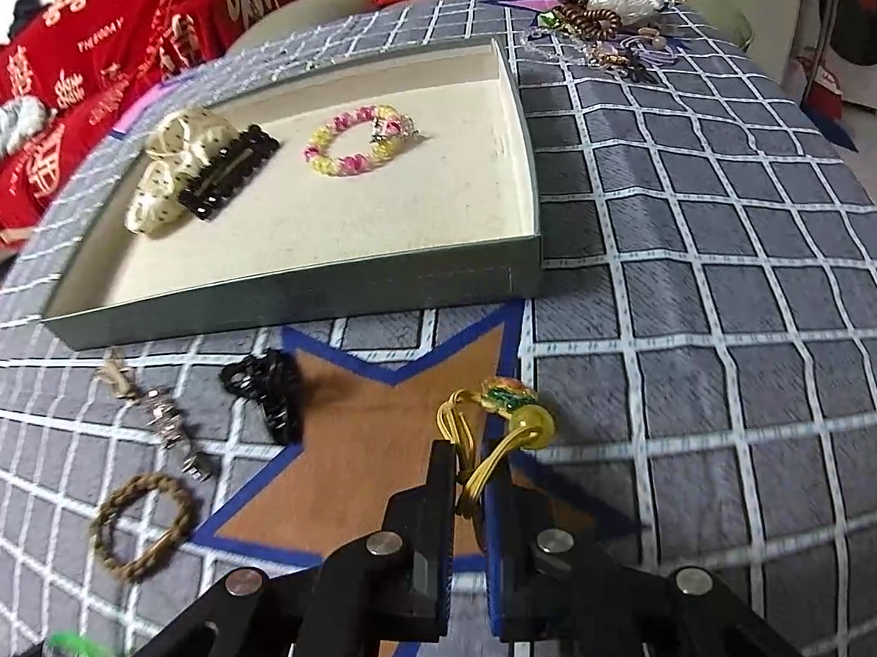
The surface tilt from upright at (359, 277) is 2 deg.
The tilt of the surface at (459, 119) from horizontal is 2 deg.
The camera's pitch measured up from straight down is 35 deg.
